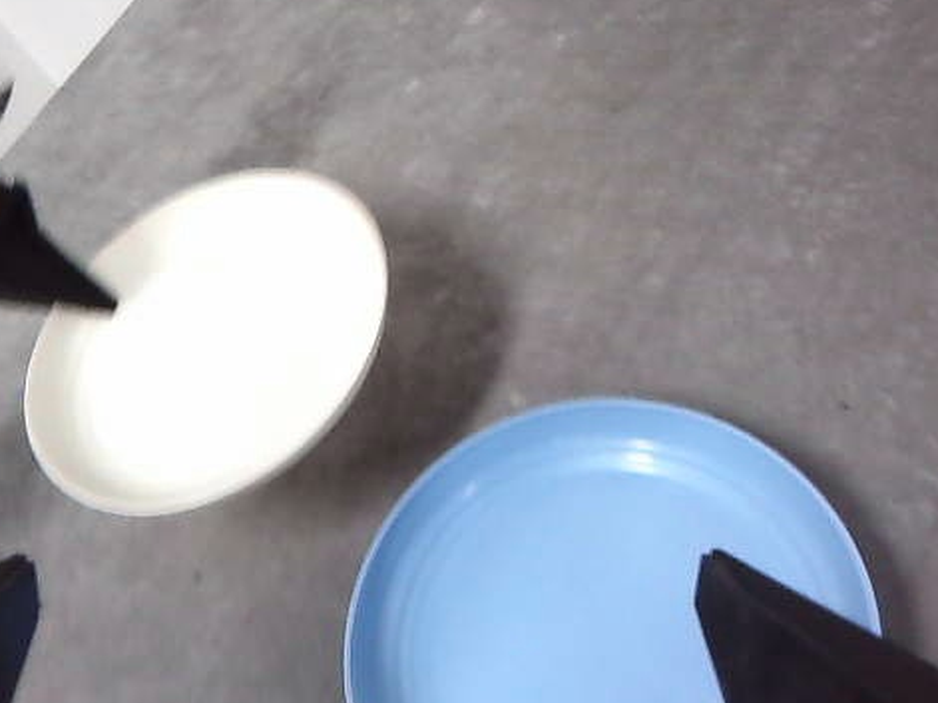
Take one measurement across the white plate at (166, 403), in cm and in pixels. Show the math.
Real size ≈ 19.4 cm
Edges: (64, 489), (356, 198)
Apparent size = sqrt((356 - 64)^2 + (489 - 198)^2) = 412 px
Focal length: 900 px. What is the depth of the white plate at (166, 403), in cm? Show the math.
Depth = focal length * real size / apparent size = 900 * 19.4 / 412 = 42.4 cm
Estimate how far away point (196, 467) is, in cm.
43.6
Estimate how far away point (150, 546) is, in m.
0.486
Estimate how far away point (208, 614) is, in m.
0.446
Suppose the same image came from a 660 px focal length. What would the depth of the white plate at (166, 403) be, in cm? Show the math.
Depth = focal length * real size / apparent size = 660 * 19.4 / 412 = 31.1 cm
